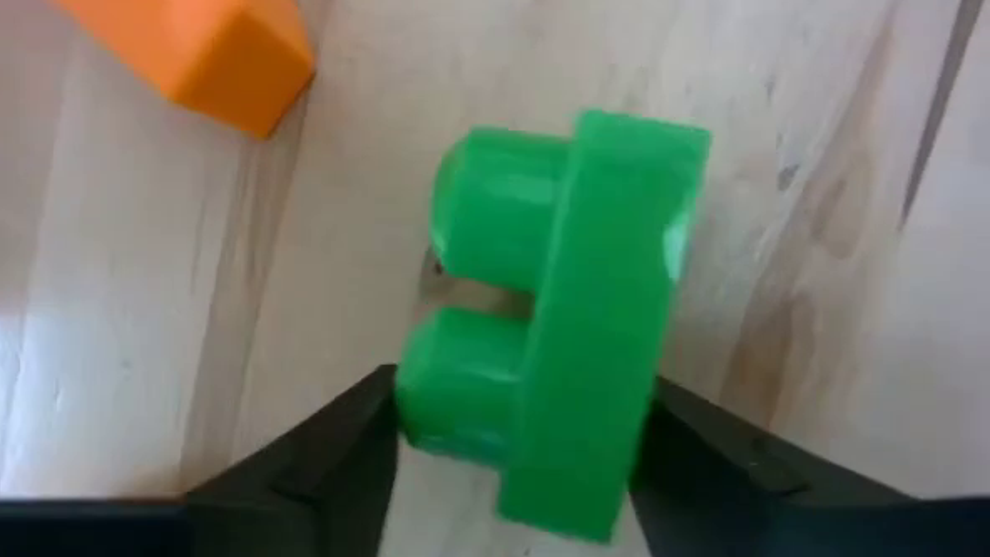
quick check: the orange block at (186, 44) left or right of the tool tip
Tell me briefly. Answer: Confirmed: left.
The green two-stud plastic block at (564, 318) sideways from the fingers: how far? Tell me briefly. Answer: Approximately 0.4 centimetres to the right.
